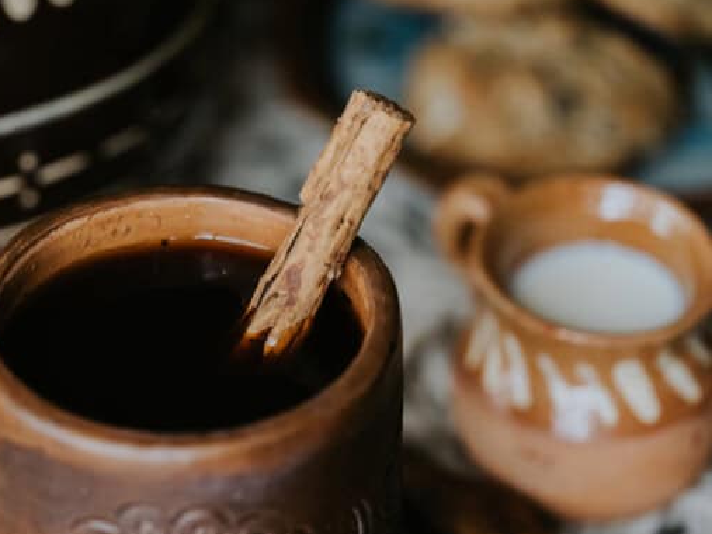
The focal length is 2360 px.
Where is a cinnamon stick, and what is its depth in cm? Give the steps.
Location: (325, 225)
Opposite edges: (263, 357), (386, 99)
Size in the image = √((386 - 263)² + (357 - 99)²) = 286 px
Real size ≈ 5.6 cm
Depth = focal length × real size / size in the image = 2360 × 5.6 / 286 = 46.2 cm
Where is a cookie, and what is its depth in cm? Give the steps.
Location: (538, 94)
Opposite edges: (406, 92), (676, 100)
Size in the image = √((676 - 406)² + (100 - 92)²) = 270 px
Real size ≈ 8.0 cm
Depth = focal length × real size / size in the image = 2360 × 8.0 / 270 = 69.9 cm
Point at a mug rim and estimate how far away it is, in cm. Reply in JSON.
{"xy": [172, 443], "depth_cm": 42.2}
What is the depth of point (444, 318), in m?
0.65
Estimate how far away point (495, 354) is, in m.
0.58
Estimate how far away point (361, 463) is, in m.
0.44
